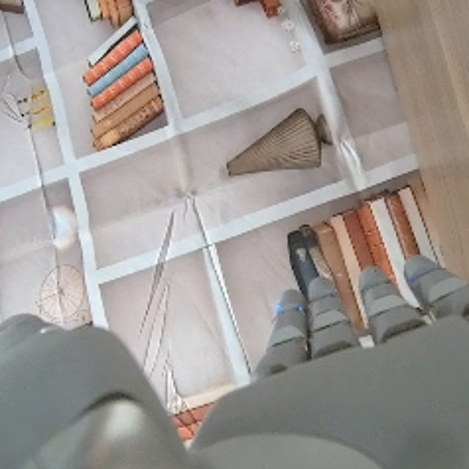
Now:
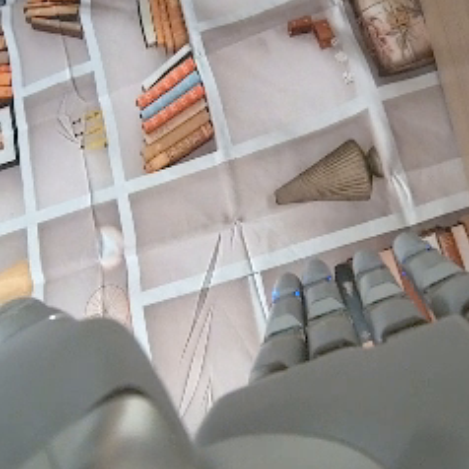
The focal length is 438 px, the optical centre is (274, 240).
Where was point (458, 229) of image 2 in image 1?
[405, 192]
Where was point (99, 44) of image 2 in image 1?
[42, 19]
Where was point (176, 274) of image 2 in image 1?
[131, 251]
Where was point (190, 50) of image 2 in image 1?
[136, 22]
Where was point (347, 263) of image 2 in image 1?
[300, 229]
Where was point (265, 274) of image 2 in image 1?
[219, 246]
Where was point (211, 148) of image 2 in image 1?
[162, 123]
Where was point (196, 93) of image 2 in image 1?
[144, 67]
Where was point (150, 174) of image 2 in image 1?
[101, 151]
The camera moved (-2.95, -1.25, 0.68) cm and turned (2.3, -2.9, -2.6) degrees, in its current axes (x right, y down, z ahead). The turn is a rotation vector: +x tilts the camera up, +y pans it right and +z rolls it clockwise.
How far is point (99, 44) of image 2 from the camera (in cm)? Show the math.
In image 1: (42, 19)
Lens distortion: small, but non-square pixels can throw off triangulation
Depth ≈ 66.6 cm
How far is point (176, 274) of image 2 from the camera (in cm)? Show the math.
In image 1: (131, 251)
Lens distortion: small
Corrected for the turn = (131, 251) rotated by (-2.3, 2.9, 2.6) degrees = (154, 262)
Disparity in x = 154 - 176 = -22 px
Pixels from centre = 154 - 274 = -120 px
Depth = (focal length · move right - pixels from centre · move ahead) / disparity = (438 · (-2.95) - (-120) · 0.68) / (-22) = (-1292.1 - (-81.6)) / (-22) = -1210.5 / (-22) = 55.0 cm
